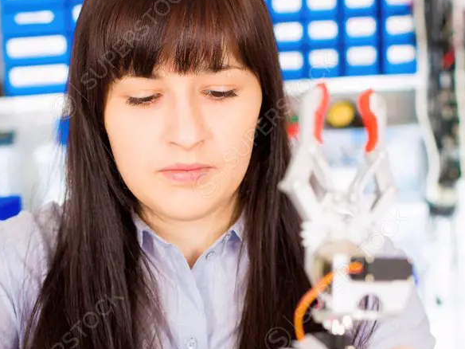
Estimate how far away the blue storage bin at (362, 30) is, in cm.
222.5
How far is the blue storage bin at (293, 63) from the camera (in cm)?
220.7
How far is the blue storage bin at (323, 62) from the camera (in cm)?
223.6
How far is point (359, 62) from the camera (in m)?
2.236
